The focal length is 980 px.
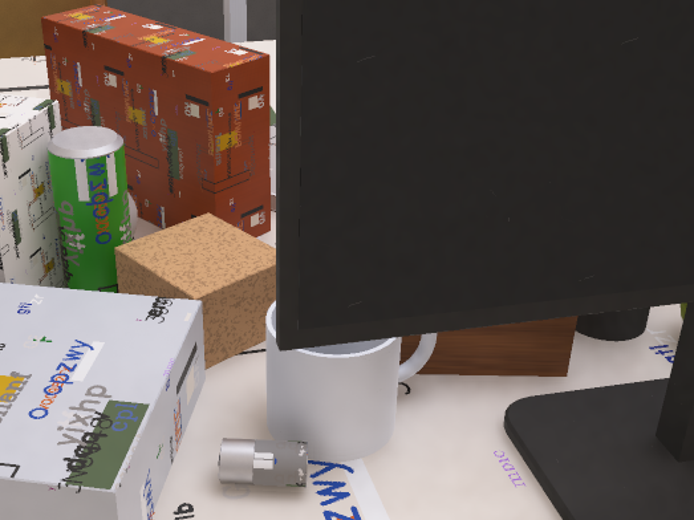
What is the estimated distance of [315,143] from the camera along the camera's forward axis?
1.369ft

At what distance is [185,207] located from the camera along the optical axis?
814 mm

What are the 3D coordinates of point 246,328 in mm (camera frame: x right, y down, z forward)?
(-70, 48, 681)

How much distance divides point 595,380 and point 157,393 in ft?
1.003

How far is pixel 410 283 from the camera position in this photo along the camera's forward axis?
0.465m

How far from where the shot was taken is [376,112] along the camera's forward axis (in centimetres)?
41.8

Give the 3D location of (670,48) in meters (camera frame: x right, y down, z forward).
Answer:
(0.141, -0.092, 0.442)

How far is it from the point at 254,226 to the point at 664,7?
0.460 m

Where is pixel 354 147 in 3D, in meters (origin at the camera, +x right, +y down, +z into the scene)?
(0.003, -0.048, 0.423)

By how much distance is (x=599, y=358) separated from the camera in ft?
2.294

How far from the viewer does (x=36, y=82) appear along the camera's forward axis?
1178mm

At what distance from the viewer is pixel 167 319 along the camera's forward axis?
23.80 inches

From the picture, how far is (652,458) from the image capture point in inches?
23.31

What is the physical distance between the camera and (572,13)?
0.421 m
